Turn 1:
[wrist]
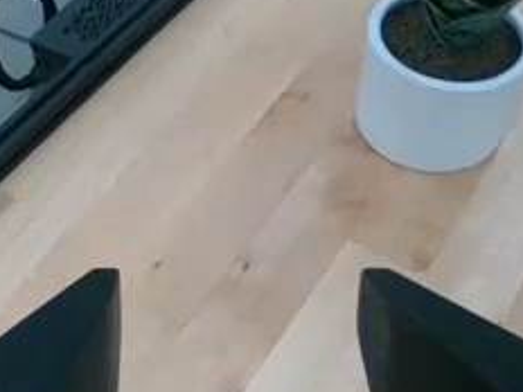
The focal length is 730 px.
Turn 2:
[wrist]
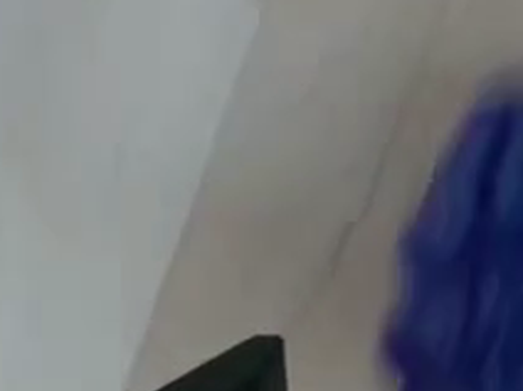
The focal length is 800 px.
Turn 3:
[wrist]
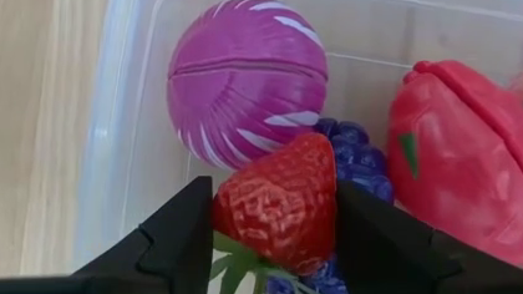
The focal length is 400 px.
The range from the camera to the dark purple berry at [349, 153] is 0.129 m.
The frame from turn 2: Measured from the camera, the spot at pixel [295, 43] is 0.135 m away.
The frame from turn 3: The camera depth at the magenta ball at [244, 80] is 0.110 m.
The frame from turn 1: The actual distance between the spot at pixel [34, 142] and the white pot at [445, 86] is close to 0.260 m.
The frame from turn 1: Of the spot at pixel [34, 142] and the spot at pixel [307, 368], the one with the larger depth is the spot at pixel [34, 142].
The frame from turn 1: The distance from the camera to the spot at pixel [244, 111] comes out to 0.497 m.
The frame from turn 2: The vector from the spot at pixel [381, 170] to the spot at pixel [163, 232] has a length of 0.039 m.
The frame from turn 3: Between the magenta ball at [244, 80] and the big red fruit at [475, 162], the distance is 0.070 m.
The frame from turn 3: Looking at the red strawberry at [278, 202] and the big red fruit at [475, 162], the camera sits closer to the red strawberry.
